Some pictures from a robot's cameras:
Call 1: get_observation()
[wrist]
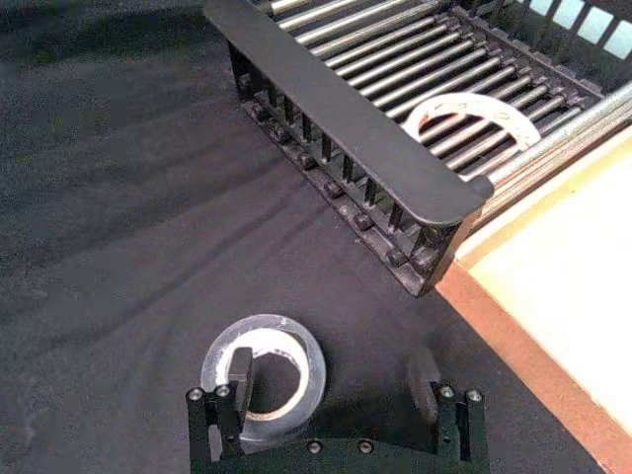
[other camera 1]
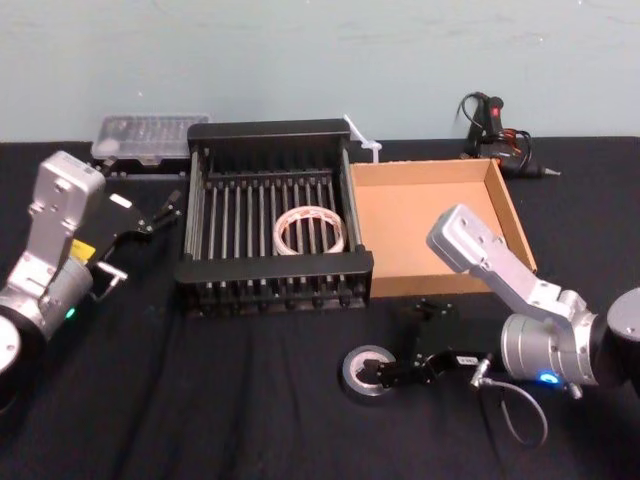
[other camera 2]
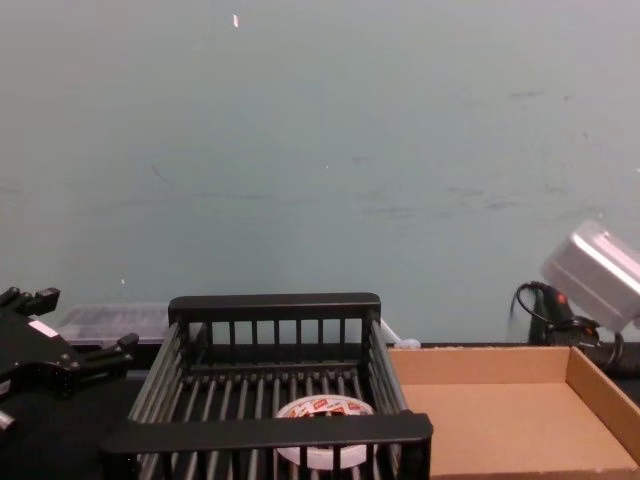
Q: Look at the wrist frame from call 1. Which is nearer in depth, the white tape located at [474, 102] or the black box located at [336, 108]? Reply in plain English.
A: The black box, it seems.
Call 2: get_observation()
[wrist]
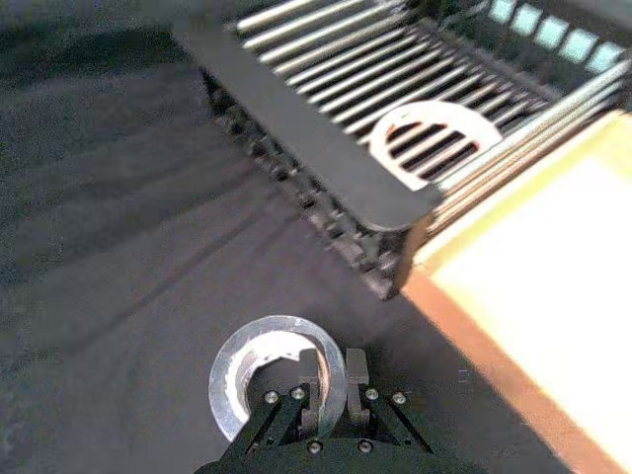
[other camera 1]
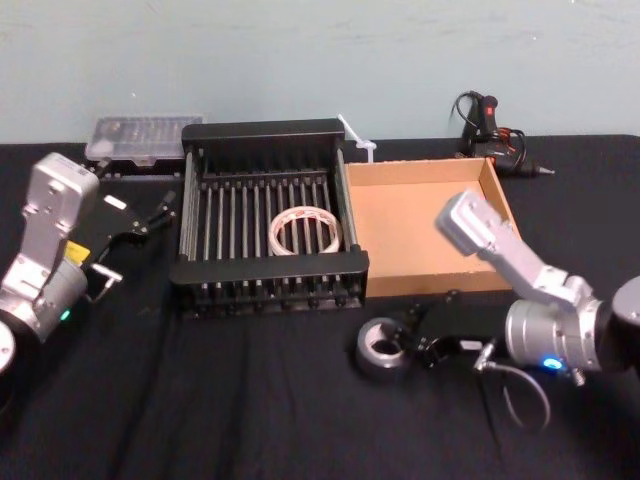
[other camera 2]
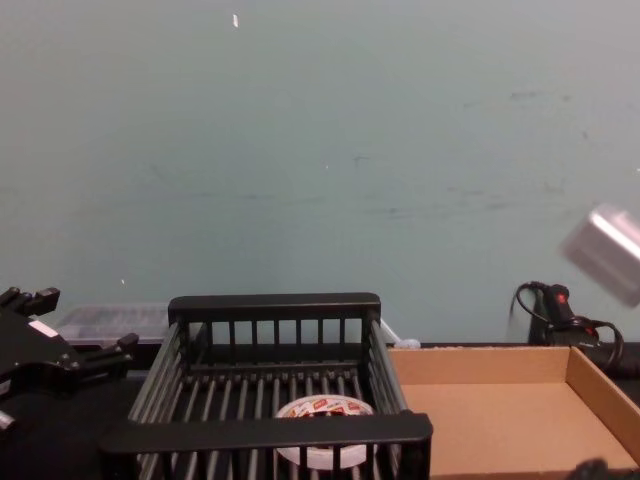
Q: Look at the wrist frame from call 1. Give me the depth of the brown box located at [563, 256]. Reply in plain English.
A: The depth is 23.8 centimeters.
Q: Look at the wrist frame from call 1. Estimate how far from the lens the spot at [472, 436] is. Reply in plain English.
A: Close to 14.2 centimeters.
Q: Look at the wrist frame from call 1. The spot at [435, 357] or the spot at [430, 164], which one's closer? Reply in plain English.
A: The spot at [430, 164] is closer to the camera.
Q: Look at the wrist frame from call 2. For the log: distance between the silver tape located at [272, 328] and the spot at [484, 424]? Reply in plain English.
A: It's about 12.0 centimeters.
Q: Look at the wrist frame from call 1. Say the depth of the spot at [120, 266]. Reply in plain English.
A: Maybe 24.5 centimeters.
